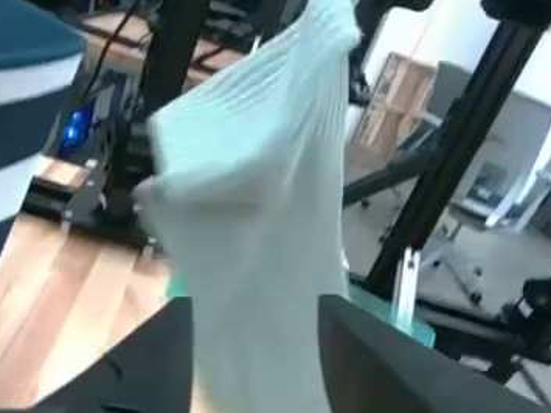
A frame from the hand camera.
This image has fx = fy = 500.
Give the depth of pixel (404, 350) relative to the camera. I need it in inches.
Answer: Roughly 3.1in
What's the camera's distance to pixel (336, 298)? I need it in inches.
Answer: Roughly 4.1in
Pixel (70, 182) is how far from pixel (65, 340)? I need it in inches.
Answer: Roughly 13.2in
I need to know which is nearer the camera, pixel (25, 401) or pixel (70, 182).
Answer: Pixel (25, 401)
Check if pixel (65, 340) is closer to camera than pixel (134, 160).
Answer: Yes
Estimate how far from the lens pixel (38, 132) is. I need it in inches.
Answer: Roughly 15.7in
